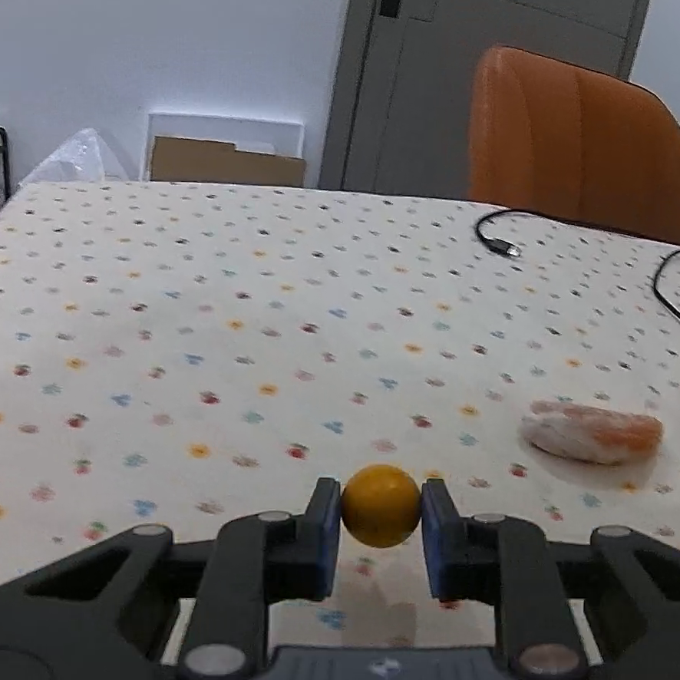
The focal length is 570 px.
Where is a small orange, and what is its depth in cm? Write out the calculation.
Position in the image: (379, 497)
Opposite edges: (381, 464), (381, 547)
Size in pixels = 547 - 464 = 83 px
Physical size ≈ 2.1 cm
Depth = focal length * physical size / size in pixels = 570 * 2.1 / 83 = 14.4 cm
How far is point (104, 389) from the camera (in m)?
0.221
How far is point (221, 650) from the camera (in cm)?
6.1
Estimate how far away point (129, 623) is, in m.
0.068
